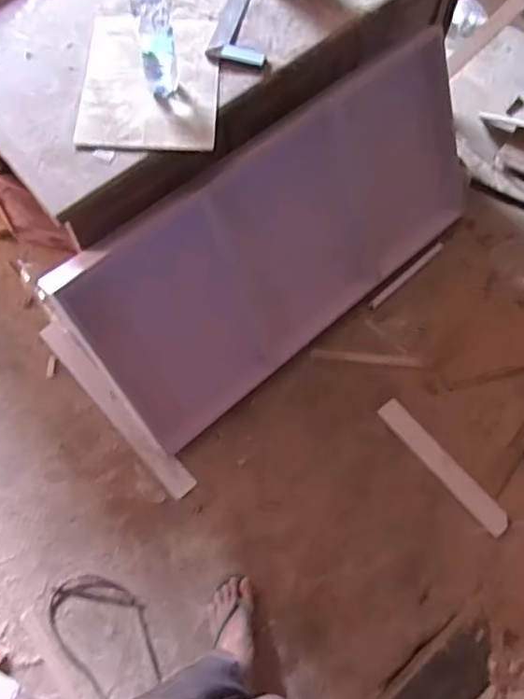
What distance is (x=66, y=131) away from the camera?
3.804 feet

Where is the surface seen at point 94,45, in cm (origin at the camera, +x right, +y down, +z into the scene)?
(-35.5, -64.5, 124.7)

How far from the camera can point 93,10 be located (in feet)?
4.302

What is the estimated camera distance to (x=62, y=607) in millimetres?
1329

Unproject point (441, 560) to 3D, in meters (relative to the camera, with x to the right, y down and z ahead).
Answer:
(0.419, 0.494, 1.358)

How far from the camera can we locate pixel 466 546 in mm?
1362

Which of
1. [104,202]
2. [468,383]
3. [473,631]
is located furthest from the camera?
[468,383]

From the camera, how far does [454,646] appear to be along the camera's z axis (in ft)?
4.254

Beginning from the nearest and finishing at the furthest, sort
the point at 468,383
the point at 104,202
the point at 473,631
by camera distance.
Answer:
1. the point at 104,202
2. the point at 473,631
3. the point at 468,383

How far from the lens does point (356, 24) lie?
133.2 cm

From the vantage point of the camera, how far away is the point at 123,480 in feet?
4.763

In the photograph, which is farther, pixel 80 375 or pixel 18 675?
pixel 80 375

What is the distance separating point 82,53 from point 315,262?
726 mm

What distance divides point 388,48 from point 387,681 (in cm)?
146.5

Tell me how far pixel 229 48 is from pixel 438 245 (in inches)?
33.76

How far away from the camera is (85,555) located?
4.516 feet

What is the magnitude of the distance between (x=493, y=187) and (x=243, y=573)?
141.3 cm

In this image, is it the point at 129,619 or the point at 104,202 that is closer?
the point at 104,202

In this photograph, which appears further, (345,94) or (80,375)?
(80,375)

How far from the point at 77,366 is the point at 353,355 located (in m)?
0.747

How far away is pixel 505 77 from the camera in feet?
6.616

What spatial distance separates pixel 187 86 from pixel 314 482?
95.5 cm

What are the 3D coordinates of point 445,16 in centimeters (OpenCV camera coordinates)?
(48.7, -88.6, 157.6)
